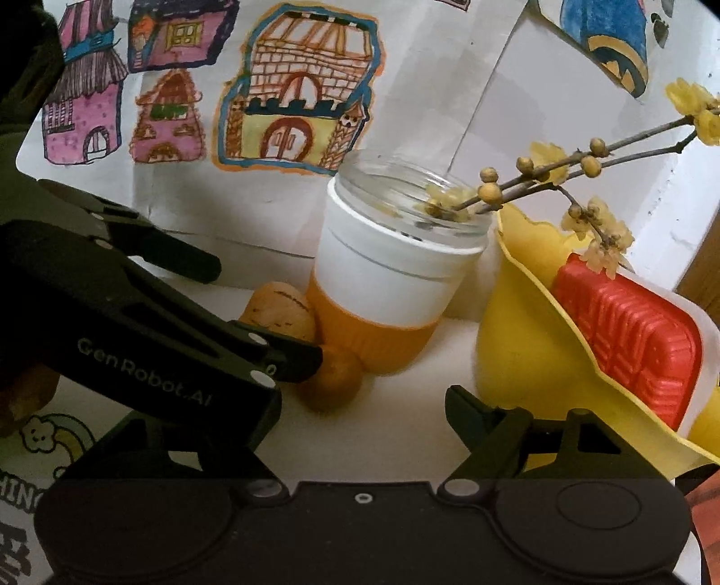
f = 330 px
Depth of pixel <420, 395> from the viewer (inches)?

about 7.5in

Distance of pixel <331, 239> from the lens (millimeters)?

about 156mm

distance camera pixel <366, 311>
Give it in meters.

about 0.159m

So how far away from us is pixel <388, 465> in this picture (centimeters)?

about 15.1cm

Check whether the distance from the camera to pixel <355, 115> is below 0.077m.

no

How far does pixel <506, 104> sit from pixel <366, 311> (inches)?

about 6.0in

